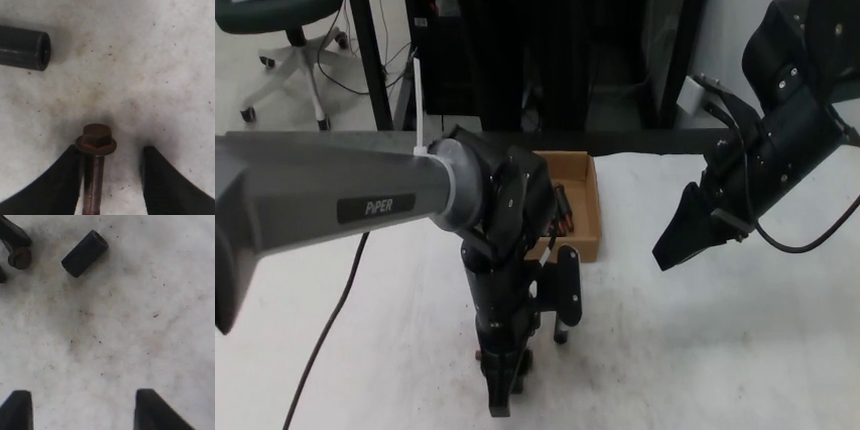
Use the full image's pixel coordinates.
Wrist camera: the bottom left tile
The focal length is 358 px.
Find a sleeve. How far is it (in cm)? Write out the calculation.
Position in the image: (85, 253)
Edge pixels: (67, 271), (102, 236)
Size in the image = sqrt((102 - 67)**2 + (271 - 236)**2) = 49 px
True size ~ 3.6 cm
Depth = focal length * true size / size in the image = 358 * 3.6 / 49 = 26.3 cm
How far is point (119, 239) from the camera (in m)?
0.27
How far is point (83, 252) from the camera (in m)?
0.26
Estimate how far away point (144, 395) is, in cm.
11.0
